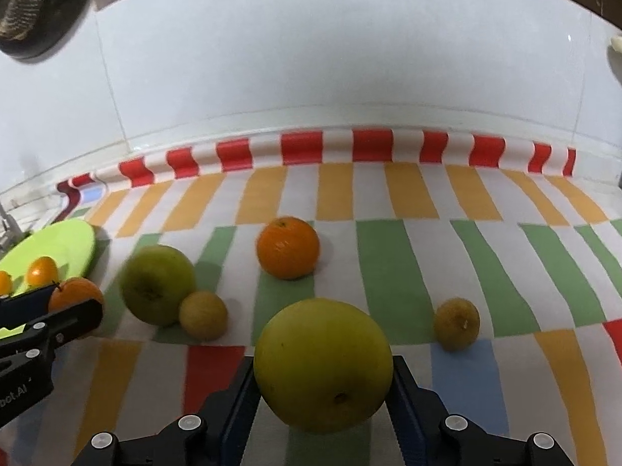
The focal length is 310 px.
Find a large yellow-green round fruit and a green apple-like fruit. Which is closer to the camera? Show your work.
Large yellow-green round fruit: at (321, 363), depth ≈ 8.7 cm
Green apple-like fruit: at (156, 279), depth ≈ 15.5 cm
Depths: 8.7 < 15.5
Closer to the camera: large yellow-green round fruit
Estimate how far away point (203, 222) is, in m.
0.259
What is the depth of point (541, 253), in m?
0.205
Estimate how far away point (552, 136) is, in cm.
28.5
